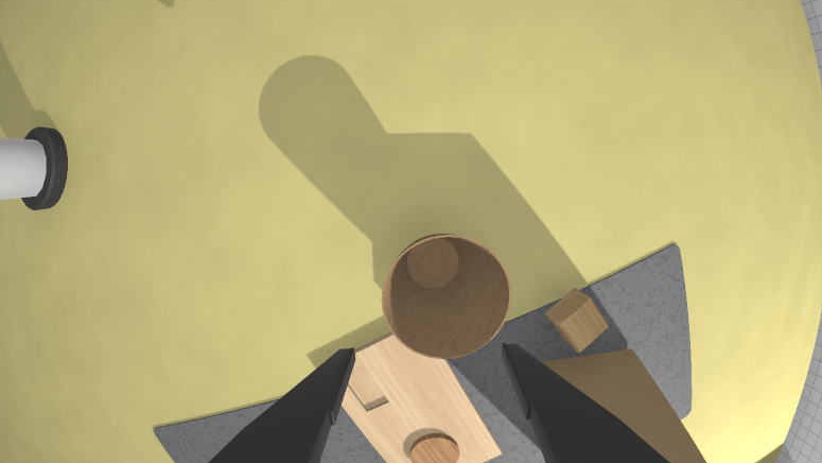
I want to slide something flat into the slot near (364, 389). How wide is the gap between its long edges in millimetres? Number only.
23
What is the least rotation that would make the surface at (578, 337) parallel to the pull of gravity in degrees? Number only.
90
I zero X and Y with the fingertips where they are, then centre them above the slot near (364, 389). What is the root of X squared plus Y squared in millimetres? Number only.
118
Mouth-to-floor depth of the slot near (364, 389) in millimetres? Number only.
4
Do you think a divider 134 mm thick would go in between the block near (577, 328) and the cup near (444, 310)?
No.
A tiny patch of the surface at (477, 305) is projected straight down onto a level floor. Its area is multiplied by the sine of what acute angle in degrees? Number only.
8
